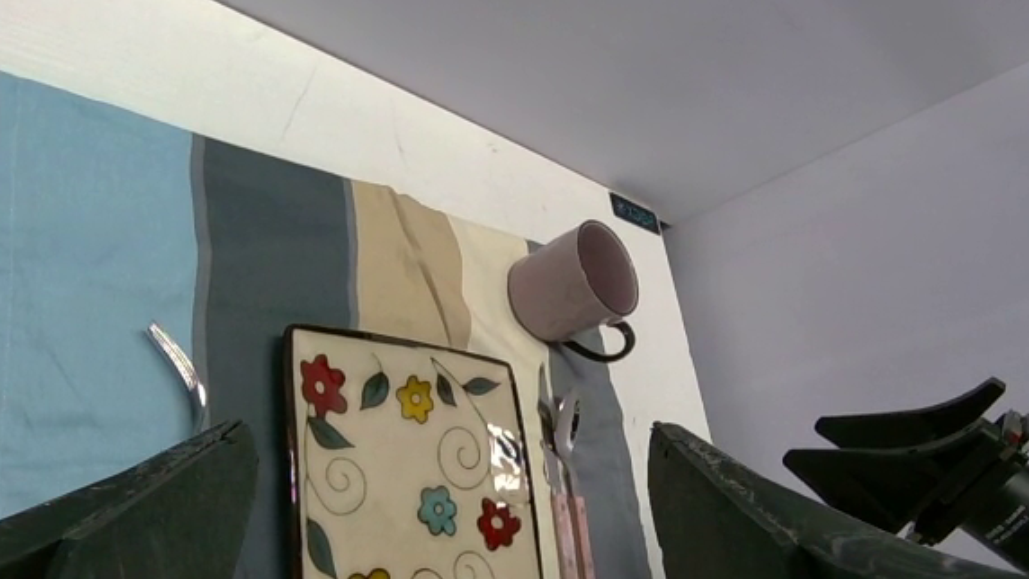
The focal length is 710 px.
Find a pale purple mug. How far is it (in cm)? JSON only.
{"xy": [578, 285], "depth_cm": 58.8}
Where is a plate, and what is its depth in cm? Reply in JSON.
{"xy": [418, 536], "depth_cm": 47.6}
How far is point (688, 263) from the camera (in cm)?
95.3
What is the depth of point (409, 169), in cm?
59.4
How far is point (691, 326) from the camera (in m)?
0.938
